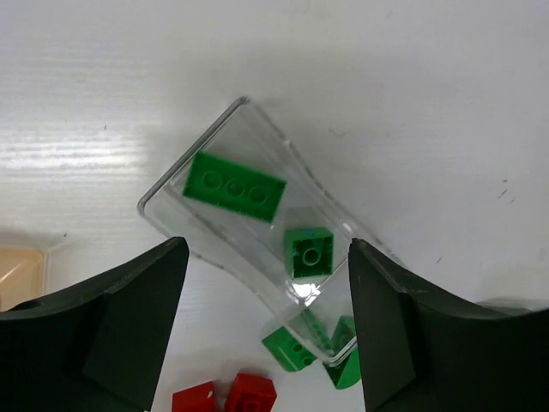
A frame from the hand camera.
Operator: To crop this photo so the green brick @ [232, 186] stays in but the green lego @ [346, 373] is cut off, which side should I trim from, left or right?
Robot: Right.
Operator: Sweeping across the picture rightward, which of the green brick @ [232, 186] or the green lego @ [346, 373] gets touched last?
Robot: The green lego.
Operator: Suppose the picture is drawn on a screen starting at its bottom row. Which shows up first, the green lego @ [346, 373] or the green brick @ [232, 186]?
Robot: The green lego.
